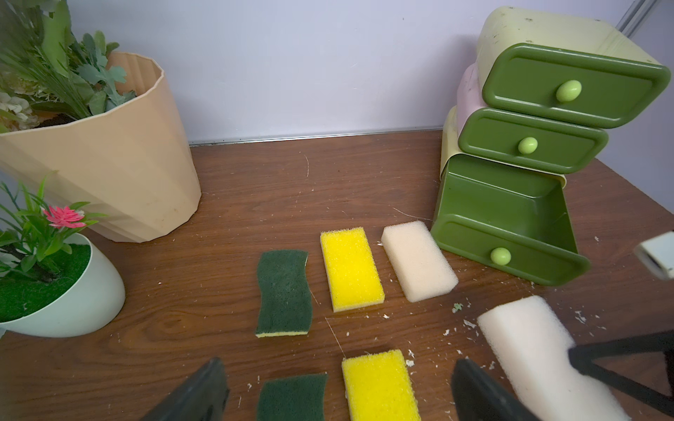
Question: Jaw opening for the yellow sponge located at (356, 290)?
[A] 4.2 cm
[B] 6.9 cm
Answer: B

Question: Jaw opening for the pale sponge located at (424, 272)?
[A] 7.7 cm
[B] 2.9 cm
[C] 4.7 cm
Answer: A

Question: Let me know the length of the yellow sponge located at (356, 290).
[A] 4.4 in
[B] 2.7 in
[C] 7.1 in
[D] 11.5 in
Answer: A

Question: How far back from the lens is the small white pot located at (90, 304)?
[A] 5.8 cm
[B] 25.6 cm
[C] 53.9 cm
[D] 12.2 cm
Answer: B

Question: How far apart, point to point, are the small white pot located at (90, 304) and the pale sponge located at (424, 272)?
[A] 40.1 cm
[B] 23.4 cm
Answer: A

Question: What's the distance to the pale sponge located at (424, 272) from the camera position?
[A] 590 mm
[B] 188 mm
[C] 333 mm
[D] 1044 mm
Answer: C

